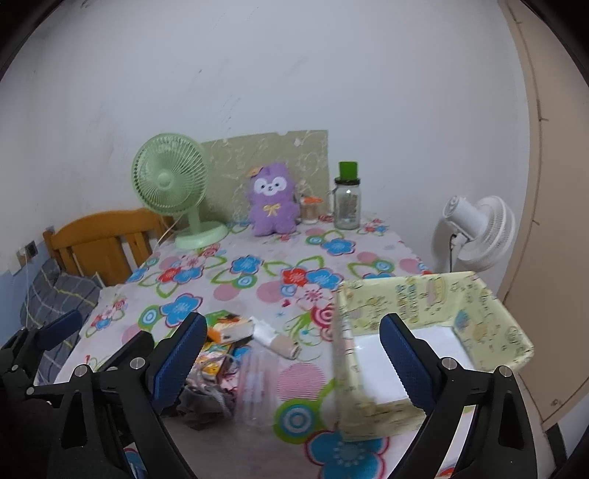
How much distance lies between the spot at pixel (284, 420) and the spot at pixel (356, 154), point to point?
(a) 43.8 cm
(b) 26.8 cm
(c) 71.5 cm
c

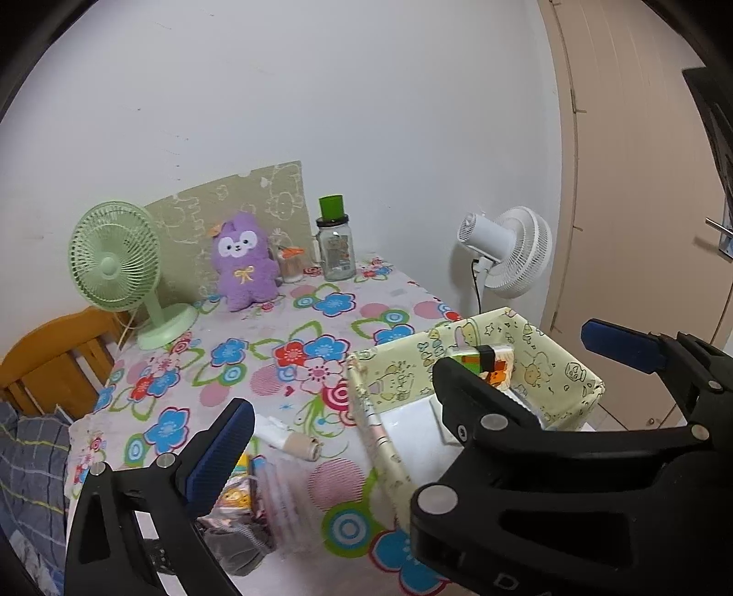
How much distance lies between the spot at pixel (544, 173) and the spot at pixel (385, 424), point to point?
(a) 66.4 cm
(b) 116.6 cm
b

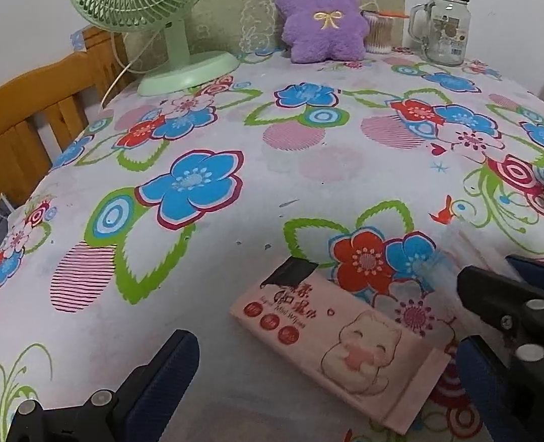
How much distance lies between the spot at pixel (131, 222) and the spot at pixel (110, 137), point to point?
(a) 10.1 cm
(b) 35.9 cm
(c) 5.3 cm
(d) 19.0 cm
d

